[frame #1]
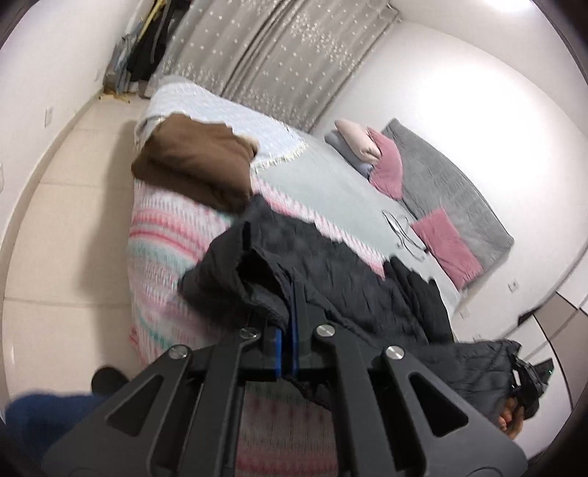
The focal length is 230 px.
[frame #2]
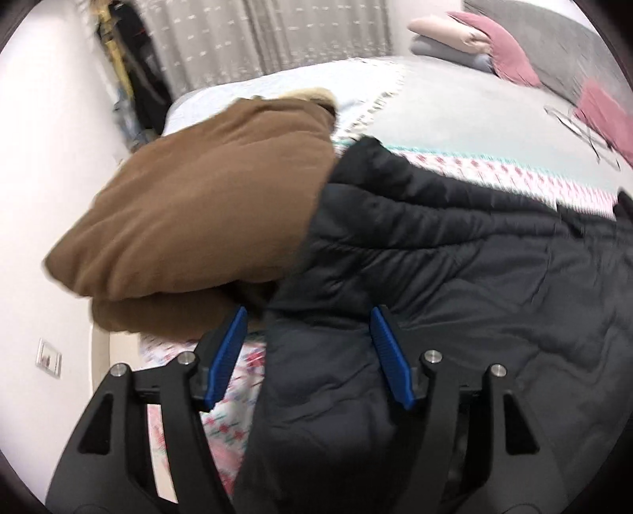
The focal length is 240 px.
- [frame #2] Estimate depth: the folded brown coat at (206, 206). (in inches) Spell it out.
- five inches
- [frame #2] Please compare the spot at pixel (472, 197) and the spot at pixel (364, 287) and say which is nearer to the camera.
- the spot at pixel (364, 287)
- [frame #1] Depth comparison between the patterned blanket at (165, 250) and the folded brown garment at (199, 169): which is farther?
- the folded brown garment
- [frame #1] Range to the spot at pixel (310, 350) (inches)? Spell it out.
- three inches
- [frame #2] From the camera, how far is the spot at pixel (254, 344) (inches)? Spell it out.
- seven inches
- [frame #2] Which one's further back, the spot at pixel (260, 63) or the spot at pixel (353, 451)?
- the spot at pixel (260, 63)
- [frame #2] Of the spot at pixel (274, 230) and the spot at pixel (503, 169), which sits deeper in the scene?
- the spot at pixel (503, 169)
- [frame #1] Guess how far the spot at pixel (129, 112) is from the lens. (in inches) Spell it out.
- fifty-one inches
